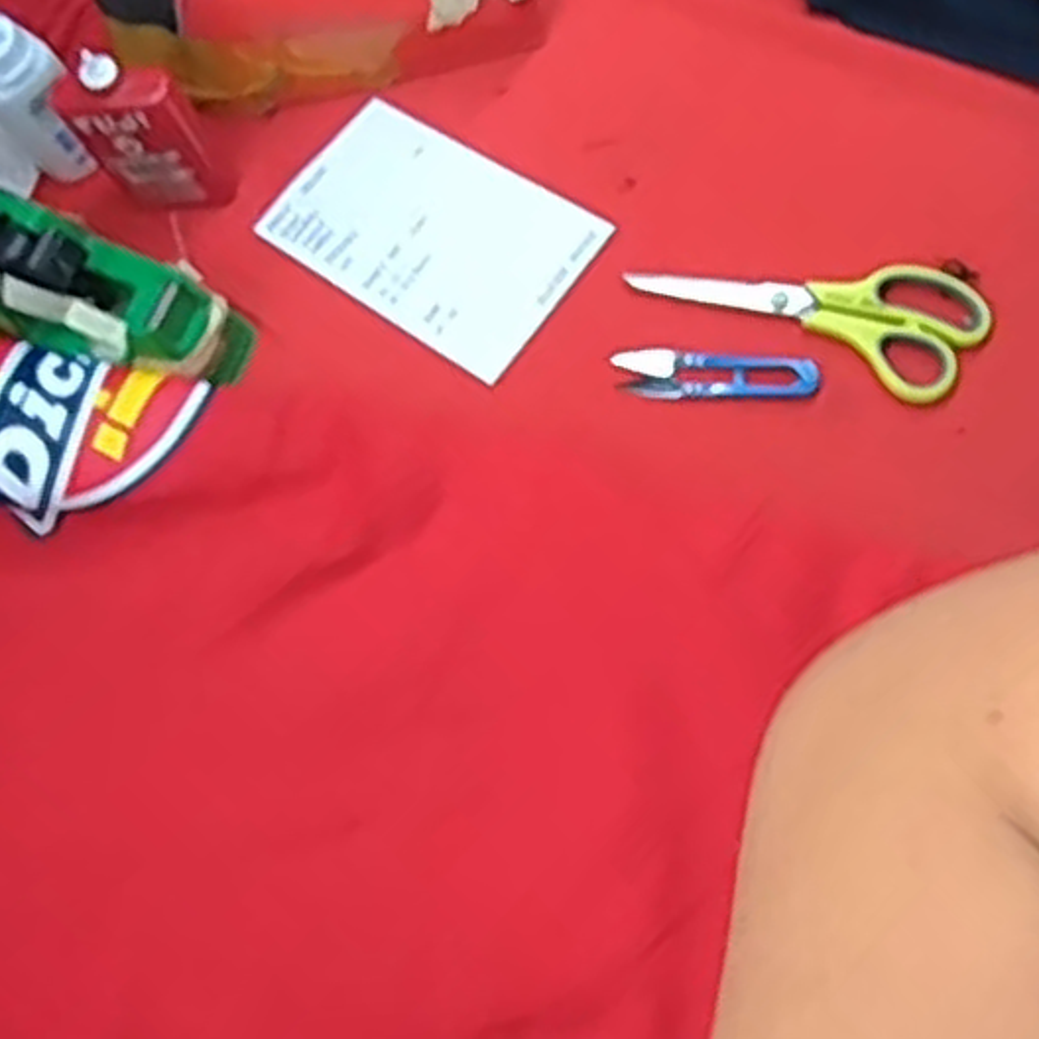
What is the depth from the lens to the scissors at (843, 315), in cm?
66.3
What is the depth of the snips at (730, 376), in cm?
65.3
